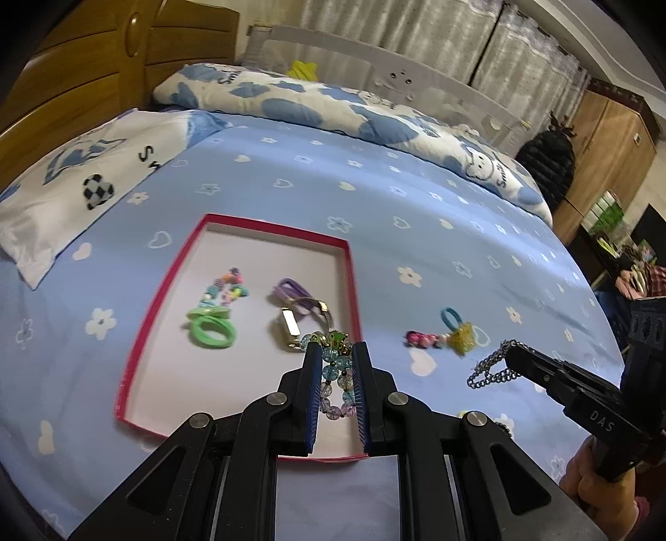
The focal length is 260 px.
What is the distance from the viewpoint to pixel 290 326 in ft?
0.815

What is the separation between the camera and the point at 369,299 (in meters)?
0.340

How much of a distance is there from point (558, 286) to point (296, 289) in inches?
32.11

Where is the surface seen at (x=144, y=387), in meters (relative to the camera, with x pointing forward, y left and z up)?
(0.172, 0.176, -0.093)

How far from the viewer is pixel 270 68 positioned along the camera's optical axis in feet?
3.730

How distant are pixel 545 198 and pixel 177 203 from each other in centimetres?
264.3

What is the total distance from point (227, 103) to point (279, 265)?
0.797m

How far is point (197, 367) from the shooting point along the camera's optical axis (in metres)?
0.208

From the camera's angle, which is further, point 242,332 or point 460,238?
point 460,238

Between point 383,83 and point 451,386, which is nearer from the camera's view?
point 451,386

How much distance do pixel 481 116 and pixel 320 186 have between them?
4.901 ft

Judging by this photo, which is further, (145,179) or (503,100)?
(503,100)

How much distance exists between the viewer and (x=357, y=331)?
27.1 centimetres

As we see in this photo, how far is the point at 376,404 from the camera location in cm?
7.7

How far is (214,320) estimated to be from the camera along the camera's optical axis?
23.5cm

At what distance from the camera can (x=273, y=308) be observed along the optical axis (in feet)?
0.937

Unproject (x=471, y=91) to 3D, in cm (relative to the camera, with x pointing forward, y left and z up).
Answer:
(109.3, -83.4, 120.5)
